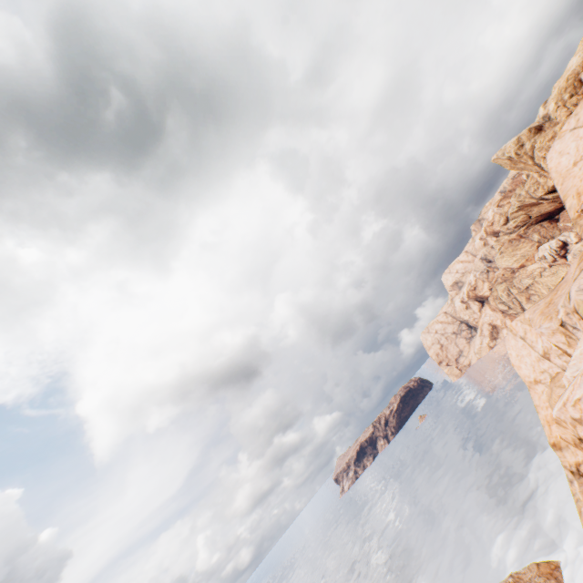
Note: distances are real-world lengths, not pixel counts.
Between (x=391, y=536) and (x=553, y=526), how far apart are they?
183 ft

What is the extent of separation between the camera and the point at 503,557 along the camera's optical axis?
134 ft

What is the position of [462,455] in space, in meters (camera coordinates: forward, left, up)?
(77.62, -45.48, -43.54)

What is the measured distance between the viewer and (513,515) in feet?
148

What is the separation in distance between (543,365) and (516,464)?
1398 inches

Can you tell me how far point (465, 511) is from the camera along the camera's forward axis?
57156 millimetres

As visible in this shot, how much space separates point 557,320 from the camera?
25.3m

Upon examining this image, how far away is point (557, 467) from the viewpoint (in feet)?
145

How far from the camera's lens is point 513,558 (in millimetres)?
39094

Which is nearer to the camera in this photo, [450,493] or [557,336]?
[557,336]

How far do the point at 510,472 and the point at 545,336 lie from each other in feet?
140

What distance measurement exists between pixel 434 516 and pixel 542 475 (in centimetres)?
3126

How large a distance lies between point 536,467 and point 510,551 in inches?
575

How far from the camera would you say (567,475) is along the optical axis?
3175 centimetres

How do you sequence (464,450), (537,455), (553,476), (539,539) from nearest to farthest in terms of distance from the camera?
(539,539)
(553,476)
(537,455)
(464,450)

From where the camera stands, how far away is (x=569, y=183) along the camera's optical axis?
25859 millimetres

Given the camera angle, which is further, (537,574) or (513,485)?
(513,485)

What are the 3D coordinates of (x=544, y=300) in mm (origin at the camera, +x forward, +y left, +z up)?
(29188, -25311, -867)

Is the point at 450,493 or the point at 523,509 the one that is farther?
the point at 450,493

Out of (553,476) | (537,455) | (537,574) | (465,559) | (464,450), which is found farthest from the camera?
(464,450)

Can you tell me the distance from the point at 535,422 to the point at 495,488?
52.2 ft

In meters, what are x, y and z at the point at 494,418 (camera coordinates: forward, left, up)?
(76.94, -53.50, -33.54)

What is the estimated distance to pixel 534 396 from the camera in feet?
114
